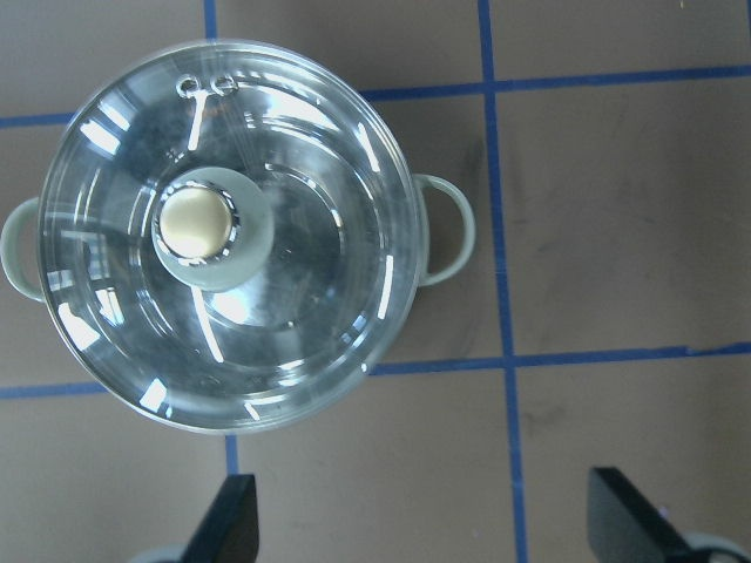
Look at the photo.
Work out how much the end effector should move sideways and vertically to point at the lid.
[a] left by 8.8 centimetres and up by 6.6 centimetres [b] left by 8.8 centimetres and down by 6.6 centimetres [c] right by 8.8 centimetres and up by 6.6 centimetres [d] right by 8.8 centimetres and down by 6.6 centimetres
a
The lid — how far ahead of the fingertips along the approach axis?
[a] 8.2 centimetres [b] 12.4 centimetres
b
What's the left-right and up-down distance between where the gripper is pointing and the beige knob?
[a] right by 10.3 centimetres and down by 8.1 centimetres [b] right by 10.3 centimetres and up by 8.1 centimetres [c] left by 10.3 centimetres and down by 8.1 centimetres [d] left by 10.3 centimetres and up by 8.1 centimetres
d
How far to go forward till I'm level with the beige knob?
[a] 11.9 centimetres [b] 31.0 centimetres [c] 19.2 centimetres [d] 50.0 centimetres
a
